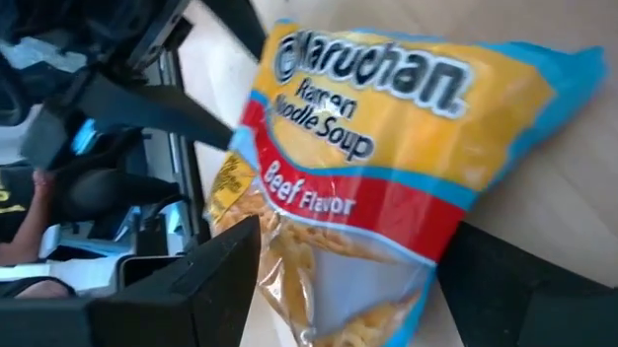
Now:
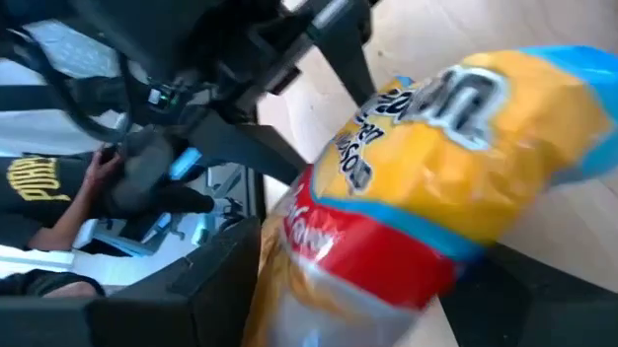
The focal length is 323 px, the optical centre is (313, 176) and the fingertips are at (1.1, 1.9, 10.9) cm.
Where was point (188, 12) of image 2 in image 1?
out of view
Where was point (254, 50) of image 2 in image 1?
[119, 3]
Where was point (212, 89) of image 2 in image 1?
[92, 50]
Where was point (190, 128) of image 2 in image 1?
[76, 95]
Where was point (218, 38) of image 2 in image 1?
out of view
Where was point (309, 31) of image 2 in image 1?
out of view
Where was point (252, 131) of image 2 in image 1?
[150, 92]
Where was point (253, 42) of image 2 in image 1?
out of view
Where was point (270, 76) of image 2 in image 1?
[156, 29]
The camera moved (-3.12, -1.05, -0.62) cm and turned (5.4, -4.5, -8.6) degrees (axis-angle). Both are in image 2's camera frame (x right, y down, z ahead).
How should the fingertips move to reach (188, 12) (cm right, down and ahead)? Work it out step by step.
In image 1: out of view, so can't triangulate
Depth by eye ≈ 11.4 cm
Right of the camera = (x − centre x) × depth ÷ focal length = (188 − 313) × 11.4 ÷ 323 = -4.4 cm
Down from the camera = (y − centre y) × depth ÷ focal length = (12 − 176) × 11.4 ÷ 323 = -5.8 cm
Offset = (right, down, depth) − fingertips = (-4.4, -5.8, 11.4) − (1.1, 1.9, 10.9) = (-5.5, -7.7, 0.5) cm
Between the fingers? no
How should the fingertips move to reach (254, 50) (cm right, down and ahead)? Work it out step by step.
In image 1: (119, 3)
Lens distortion: small
Without the rotation = (119, 3) rotated by (-5.4, 4.5, 8.6) degrees = (183, 23)
Shift in x = 183 − 254 = -71 px
Pixels from centre = 183 − 313 = -130 px
Depth = (focal length × move right − pixels from centre × move ahead) ÷ shift = (323 × (-3.12) − (-130) × (-0.62)) ÷ (-71) = (-1007.76 − 80.6) ÷ (-71) = -1088.36 ÷ (-71) = 15.3 cm
Right of the camera = (x − centre x) × depth ÷ focal length = (254 − 313) × 15.3 ÷ 323 = -2.8 cm
Down from the camera = (y − centre y) × depth ÷ focal length = (50 − 176) × 15.3 ÷ 323 = -6.0 cm
Offset = (right, down, depth) − fingertips = (-2.8, -6.0, 15.3) − (1.1, 1.9, 10.9) = (-3.9, -7.9, 4.4) cm
Between the fingers? no
